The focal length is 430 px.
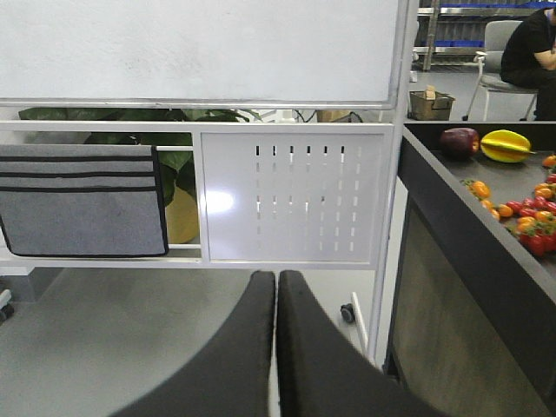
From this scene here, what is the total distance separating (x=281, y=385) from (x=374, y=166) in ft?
3.050

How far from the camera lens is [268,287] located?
104mm

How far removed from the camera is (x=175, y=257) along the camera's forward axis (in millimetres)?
1127

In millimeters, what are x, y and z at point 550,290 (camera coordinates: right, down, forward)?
(293, 102, 463)

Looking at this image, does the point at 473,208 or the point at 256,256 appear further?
the point at 256,256

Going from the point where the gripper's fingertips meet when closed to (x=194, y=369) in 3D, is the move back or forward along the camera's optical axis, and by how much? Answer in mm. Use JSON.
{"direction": "back", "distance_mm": 49}

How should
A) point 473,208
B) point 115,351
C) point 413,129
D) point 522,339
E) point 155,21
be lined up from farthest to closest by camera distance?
point 115,351, point 413,129, point 155,21, point 473,208, point 522,339

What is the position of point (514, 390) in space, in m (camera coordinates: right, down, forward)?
(0.337, 0.277, 0.612)

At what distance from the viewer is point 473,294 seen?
2.183 feet

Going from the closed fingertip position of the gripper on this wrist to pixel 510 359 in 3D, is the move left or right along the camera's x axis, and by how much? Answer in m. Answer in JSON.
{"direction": "right", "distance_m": 0.337}

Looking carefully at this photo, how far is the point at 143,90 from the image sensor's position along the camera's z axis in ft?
3.053

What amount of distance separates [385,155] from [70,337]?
1187 millimetres

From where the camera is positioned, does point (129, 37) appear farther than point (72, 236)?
No

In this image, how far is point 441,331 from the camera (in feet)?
2.866

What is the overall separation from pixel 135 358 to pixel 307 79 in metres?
1.021

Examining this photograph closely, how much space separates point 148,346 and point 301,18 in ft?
3.641

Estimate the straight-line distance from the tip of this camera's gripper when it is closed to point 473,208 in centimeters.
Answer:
60.0

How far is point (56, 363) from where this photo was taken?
1.345 meters

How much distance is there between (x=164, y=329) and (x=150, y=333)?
0.046m

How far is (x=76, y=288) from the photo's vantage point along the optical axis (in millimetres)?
1693

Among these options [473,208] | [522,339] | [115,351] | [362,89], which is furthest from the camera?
[115,351]

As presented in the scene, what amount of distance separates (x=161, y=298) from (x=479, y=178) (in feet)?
3.974

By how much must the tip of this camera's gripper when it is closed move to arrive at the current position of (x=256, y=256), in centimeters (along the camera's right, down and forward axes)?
(-5.1, 12.9, 99.3)

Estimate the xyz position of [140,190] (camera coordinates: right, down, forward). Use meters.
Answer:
(-0.321, -0.011, 1.018)

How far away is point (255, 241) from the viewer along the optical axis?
3.587 ft

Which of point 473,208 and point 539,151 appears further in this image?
point 539,151

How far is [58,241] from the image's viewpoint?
108.5 centimetres
